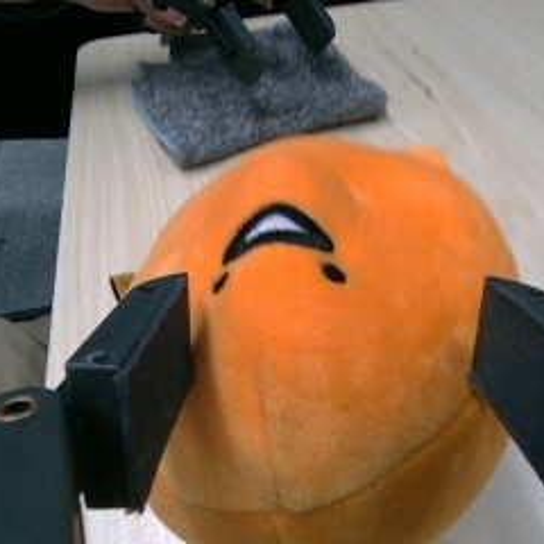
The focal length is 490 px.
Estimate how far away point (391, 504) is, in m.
0.091
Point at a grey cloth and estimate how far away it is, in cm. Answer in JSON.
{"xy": [209, 116], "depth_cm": 31.6}
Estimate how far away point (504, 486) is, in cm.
17.4
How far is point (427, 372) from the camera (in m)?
0.096
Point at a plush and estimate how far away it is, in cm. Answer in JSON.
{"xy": [336, 243], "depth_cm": 10.0}
